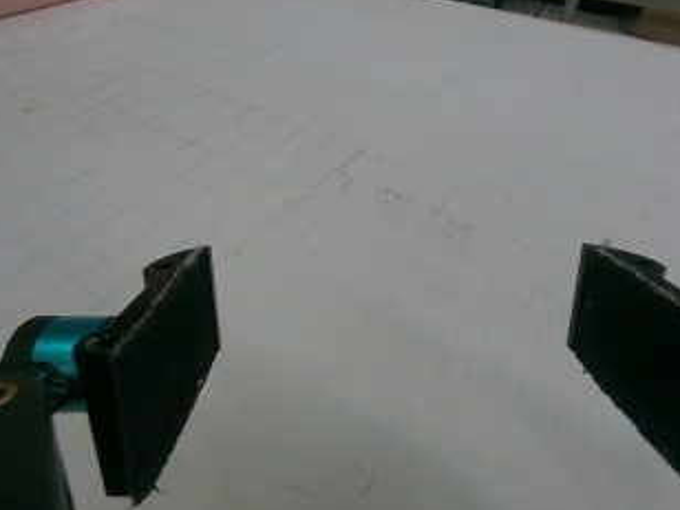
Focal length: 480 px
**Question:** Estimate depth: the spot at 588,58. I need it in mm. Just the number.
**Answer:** 342

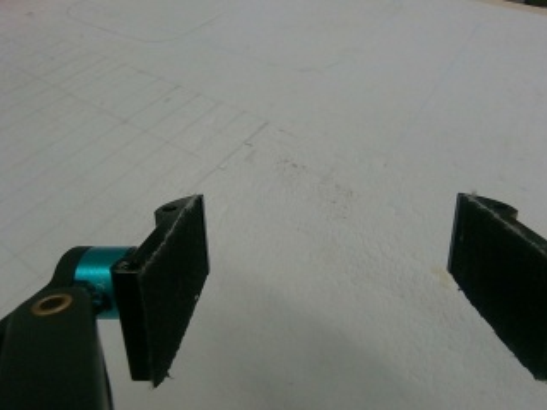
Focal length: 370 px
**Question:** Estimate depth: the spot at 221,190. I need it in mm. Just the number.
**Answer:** 194

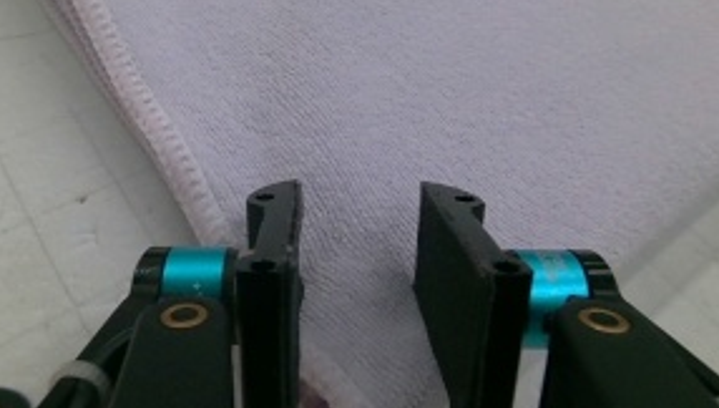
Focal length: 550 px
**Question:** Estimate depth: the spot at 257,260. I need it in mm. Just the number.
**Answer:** 70

